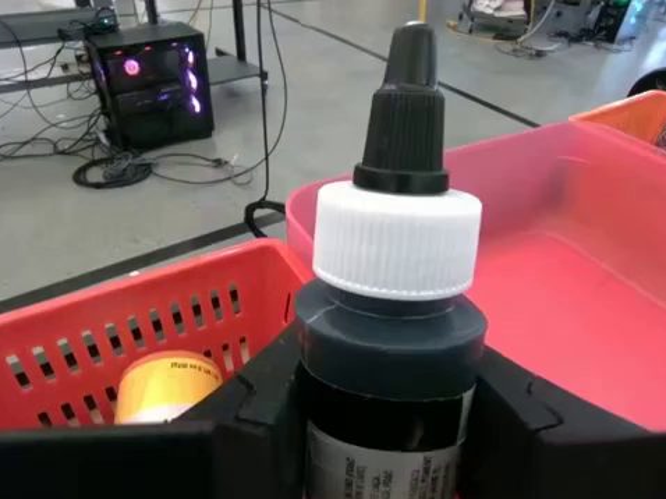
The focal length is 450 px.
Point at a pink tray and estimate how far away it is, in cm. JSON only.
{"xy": [619, 292], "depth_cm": 23.2}
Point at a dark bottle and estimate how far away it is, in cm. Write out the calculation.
Pixel: (393, 326)
Edge pixels: (314, 266), (474, 260)
Apparent size = sqrt((474 - 314)**2 + (266 - 260)**2) = 160 px
Actual size ~ 2.7 cm
Distance from the camera = focal length * actual size / apparent size = 450 * 2.7 / 160 = 7.6 cm
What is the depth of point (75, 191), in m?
1.760
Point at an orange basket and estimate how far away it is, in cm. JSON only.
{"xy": [21, 370], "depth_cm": 13.7}
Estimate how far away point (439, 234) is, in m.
0.069
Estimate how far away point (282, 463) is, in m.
0.065
